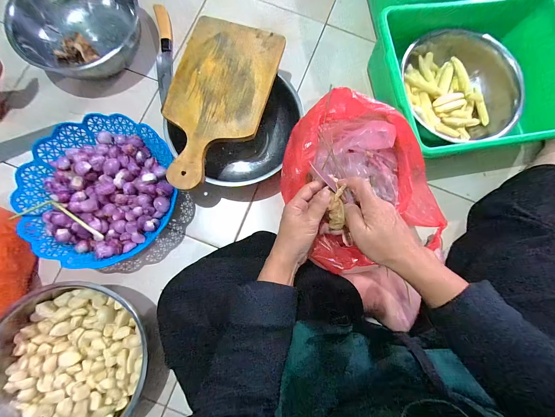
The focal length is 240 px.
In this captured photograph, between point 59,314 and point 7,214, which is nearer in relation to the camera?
point 59,314

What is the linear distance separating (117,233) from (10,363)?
0.910 ft

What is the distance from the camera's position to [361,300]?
432 millimetres

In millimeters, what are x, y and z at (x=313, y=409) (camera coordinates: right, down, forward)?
(45, 250, 296)

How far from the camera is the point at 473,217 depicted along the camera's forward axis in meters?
0.531

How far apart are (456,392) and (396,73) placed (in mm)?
512

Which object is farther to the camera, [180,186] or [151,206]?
[151,206]

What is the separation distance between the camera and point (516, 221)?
18.34 inches

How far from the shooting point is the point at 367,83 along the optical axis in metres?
0.568

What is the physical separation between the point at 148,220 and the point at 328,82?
502 mm

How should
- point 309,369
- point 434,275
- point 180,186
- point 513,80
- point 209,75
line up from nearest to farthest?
point 434,275 < point 309,369 < point 180,186 < point 209,75 < point 513,80

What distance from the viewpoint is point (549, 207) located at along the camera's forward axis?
450mm

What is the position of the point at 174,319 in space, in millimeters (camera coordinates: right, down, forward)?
(-146, 157, 338)

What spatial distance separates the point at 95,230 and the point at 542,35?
3.243 feet

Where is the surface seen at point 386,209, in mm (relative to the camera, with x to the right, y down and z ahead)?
(142, 2, 309)

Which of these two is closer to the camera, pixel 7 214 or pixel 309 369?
pixel 309 369

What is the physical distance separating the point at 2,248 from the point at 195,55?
1.594 ft

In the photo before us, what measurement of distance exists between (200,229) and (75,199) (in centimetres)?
23.0

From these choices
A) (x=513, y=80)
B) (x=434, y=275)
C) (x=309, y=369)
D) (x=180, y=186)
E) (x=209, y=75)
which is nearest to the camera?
(x=434, y=275)

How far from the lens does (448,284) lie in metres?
0.270

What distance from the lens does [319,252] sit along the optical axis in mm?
386

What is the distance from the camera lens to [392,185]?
393 millimetres

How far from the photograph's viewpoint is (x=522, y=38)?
1.774 feet
